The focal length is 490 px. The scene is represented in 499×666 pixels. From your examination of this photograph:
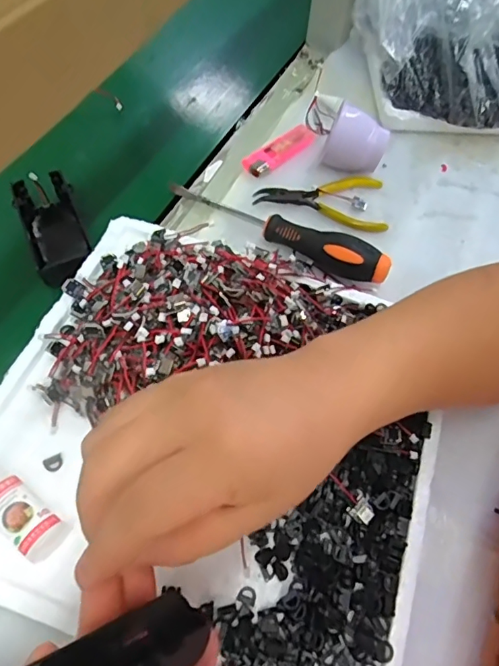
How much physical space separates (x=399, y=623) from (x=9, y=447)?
0.243m

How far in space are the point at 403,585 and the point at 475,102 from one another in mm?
416

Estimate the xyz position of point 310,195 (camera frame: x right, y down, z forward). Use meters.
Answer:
(0.055, -0.123, 0.426)

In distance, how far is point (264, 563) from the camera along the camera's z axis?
0.926 feet

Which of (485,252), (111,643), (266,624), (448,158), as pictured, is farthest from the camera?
(448,158)

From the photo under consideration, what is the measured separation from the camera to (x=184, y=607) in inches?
7.84

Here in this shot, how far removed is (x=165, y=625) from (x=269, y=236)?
28.4 cm

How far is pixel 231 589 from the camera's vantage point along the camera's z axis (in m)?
0.280

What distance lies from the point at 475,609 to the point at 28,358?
12.48 inches

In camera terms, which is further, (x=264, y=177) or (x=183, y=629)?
(x=264, y=177)

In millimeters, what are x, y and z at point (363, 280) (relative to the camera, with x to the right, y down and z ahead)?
(90, -42, 378)

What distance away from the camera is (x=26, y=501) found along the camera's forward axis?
277mm

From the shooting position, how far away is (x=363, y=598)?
0.278 metres

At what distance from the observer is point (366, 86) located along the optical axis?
0.514 metres

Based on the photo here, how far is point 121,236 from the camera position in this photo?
0.383 metres

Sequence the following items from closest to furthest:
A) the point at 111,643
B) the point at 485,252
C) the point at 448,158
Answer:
the point at 111,643
the point at 485,252
the point at 448,158

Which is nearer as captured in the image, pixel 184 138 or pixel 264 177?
pixel 264 177

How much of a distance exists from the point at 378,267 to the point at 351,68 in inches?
11.86

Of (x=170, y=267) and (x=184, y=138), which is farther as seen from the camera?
(x=184, y=138)

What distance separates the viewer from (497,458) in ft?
1.103

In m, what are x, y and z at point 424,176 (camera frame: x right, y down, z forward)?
(0.169, -0.151, 0.453)

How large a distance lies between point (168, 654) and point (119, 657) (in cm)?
1.8

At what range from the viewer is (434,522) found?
315 millimetres
